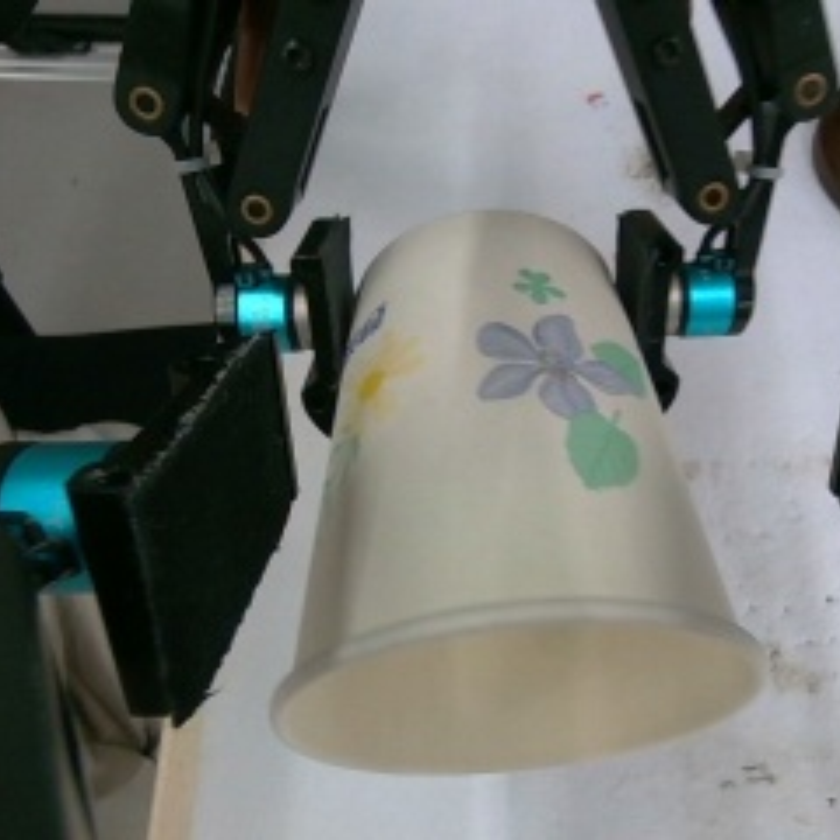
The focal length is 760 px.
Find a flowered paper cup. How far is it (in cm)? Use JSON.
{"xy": [537, 684], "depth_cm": 13.9}
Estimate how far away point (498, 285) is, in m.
0.124
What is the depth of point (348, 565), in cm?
9.6
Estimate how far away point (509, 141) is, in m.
0.338
